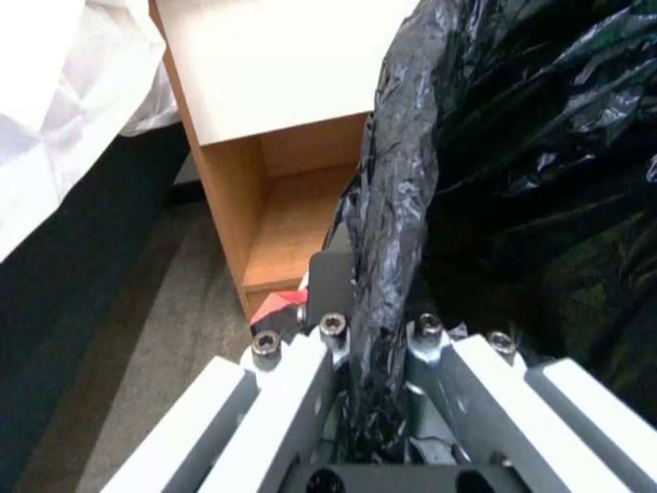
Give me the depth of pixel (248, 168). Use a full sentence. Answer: Judging by eye, pixel (248, 168) is 69.7 cm from the camera.
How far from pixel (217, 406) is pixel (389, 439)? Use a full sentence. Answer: distance from pixel (389, 439) to pixel (217, 406) is roughly 4.4 cm
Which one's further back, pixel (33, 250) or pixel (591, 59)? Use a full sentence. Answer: Ranking pixel (33, 250) and pixel (591, 59) by depth, the farther comes out as pixel (33, 250).
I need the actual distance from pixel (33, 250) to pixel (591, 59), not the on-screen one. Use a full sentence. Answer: The segment joining pixel (33, 250) and pixel (591, 59) has a length of 45.3 cm.
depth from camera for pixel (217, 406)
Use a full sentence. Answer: In camera coordinates, pixel (217, 406) has a depth of 7.4 cm.
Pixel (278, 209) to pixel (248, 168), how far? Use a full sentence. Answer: A straight line from pixel (278, 209) to pixel (248, 168) would be 9.5 cm long.
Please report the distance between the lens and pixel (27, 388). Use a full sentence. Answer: From the viewpoint of this photo, pixel (27, 388) is 31.5 cm away.
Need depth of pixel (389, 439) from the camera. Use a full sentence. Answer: Along the camera's viewing axis, pixel (389, 439) is 8.7 cm out.
